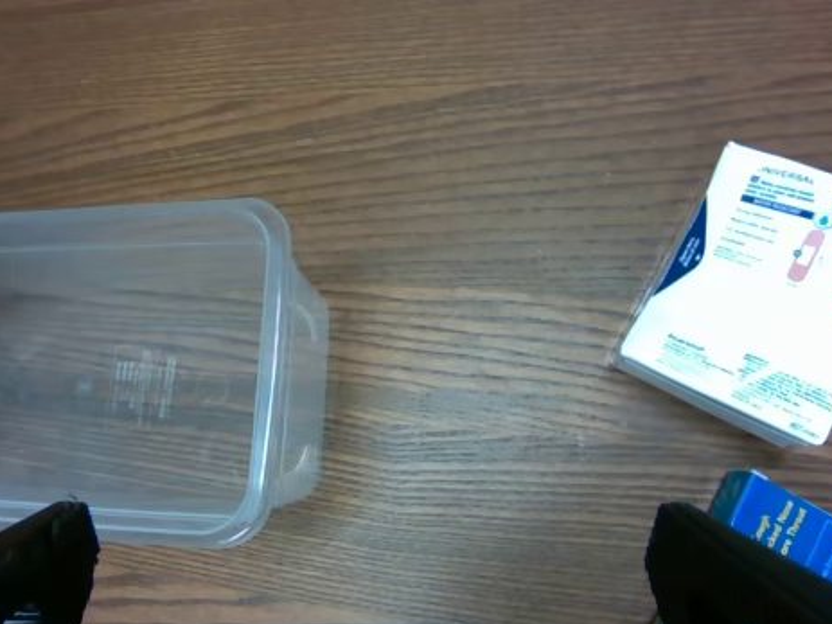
1. Q: lateral offset of the white box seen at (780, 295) from the end effector's fingertips.
right: 16.8cm
2. Please report the distance between the lens and the white box.
23.4cm
